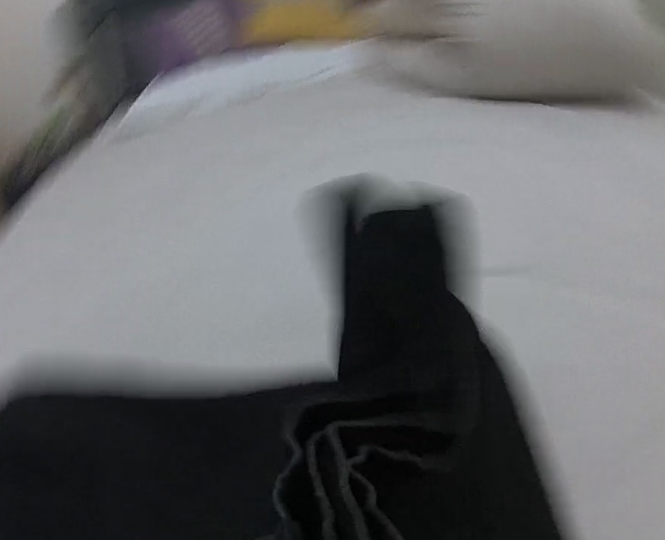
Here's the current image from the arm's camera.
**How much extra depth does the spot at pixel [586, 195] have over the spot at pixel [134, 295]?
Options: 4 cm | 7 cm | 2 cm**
7 cm

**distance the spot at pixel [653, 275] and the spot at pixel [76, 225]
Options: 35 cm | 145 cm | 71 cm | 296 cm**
71 cm

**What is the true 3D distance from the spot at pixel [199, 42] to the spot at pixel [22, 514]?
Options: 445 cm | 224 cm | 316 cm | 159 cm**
159 cm

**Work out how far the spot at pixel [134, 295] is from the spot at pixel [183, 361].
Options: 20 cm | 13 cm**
13 cm

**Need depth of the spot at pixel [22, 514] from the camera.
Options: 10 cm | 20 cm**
20 cm

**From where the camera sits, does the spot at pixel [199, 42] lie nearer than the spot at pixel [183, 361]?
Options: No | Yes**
No

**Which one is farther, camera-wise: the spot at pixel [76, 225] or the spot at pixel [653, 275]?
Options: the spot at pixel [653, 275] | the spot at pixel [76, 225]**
the spot at pixel [76, 225]

